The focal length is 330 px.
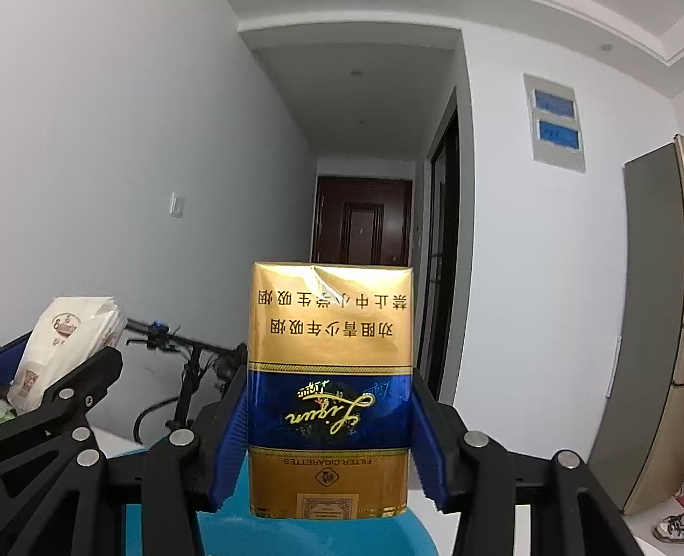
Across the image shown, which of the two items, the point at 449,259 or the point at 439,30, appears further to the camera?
the point at 449,259

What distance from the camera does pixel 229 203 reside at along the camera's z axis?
5.862ft

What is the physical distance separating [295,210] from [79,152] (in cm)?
269.4

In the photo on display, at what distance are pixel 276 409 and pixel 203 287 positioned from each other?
64.02 inches

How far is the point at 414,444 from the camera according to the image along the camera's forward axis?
9.0 cm

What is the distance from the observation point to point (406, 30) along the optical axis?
4.762 ft

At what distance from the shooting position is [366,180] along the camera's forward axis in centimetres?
413.8

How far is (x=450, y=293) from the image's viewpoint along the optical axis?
7.370ft

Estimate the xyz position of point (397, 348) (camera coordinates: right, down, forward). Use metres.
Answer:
(0.017, 0.021, 0.097)

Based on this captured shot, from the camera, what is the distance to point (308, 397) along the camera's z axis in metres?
0.092

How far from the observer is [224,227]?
1758 mm

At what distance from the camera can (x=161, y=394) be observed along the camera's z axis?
1.199 meters

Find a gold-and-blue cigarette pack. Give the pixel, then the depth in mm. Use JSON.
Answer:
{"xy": [330, 387], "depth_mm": 93}

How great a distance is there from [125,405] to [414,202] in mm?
3669

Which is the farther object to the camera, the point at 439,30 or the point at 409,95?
the point at 409,95

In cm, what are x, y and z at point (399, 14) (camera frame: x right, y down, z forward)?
(33.9, -144.9, 137.4)

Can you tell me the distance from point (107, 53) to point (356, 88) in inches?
78.51

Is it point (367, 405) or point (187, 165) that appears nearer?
point (367, 405)

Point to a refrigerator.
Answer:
(676,327)
